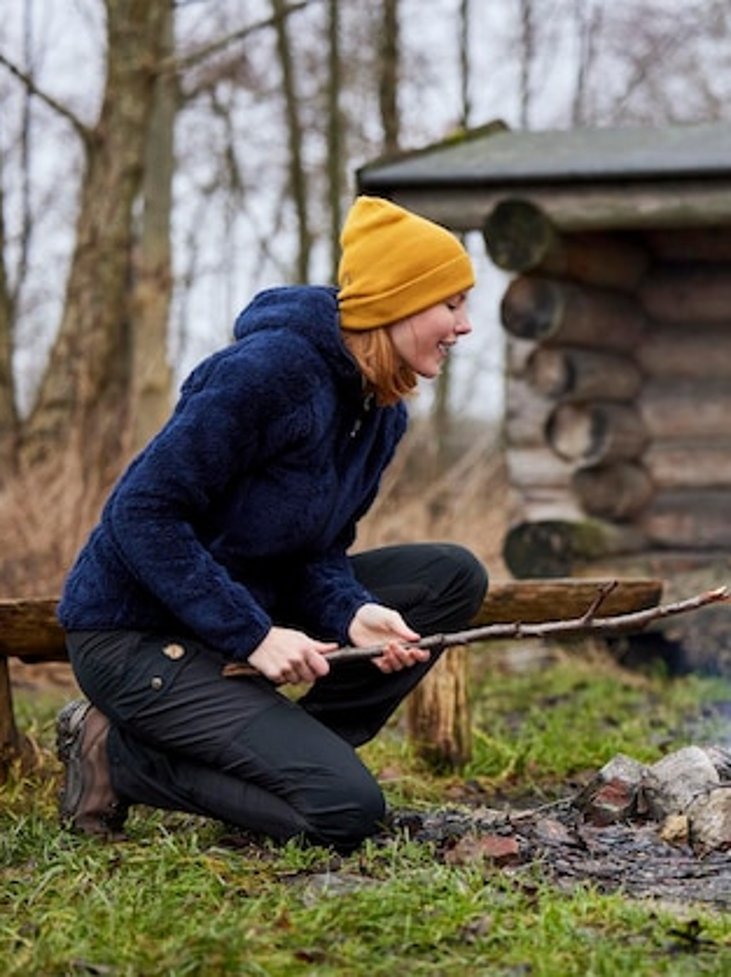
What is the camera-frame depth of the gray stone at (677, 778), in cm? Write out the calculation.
Opposite edges: (648, 801), (717, 767)
True size across the view ≈ 21.2 cm
Size in the image = √((717 - 648)² + (801 - 767)²) = 77 px
Focal length ≈ 1840 px
Distance = focal length · true size / size in the image = 1840 · 21.2 / 77 = 506.6 cm
